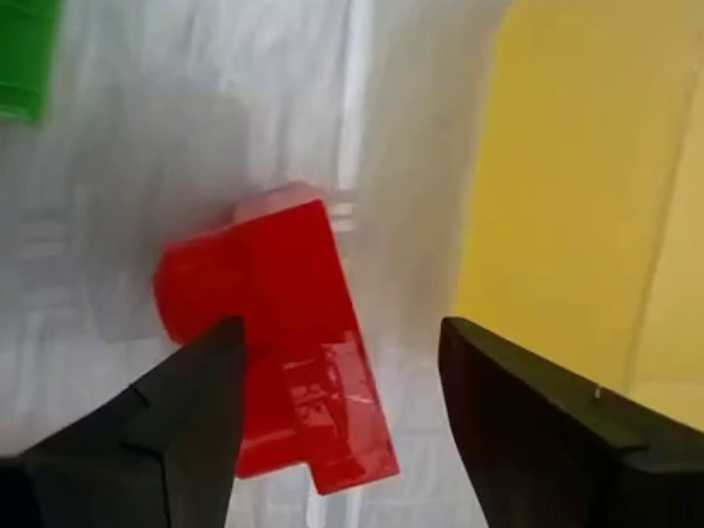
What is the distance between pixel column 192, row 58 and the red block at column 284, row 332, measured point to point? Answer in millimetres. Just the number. 70
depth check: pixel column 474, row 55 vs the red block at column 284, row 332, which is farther pixel column 474, row 55
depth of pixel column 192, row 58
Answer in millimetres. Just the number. 129
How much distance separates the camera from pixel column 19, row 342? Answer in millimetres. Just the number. 130
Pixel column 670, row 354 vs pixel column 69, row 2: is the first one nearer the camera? No
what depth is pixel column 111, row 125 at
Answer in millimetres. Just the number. 126
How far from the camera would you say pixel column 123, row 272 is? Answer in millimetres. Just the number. 134
